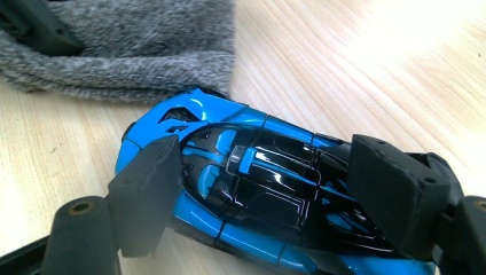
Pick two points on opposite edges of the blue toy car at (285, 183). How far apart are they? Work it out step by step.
Real span ≈ 5.3 cm
Edges: (257, 260), (306, 130)
Span in pixels = sqrt((306 - 257)^2 + (260 - 130)^2) = 139 px
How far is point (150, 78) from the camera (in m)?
0.133
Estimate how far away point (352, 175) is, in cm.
8.5
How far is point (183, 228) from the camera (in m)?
0.088
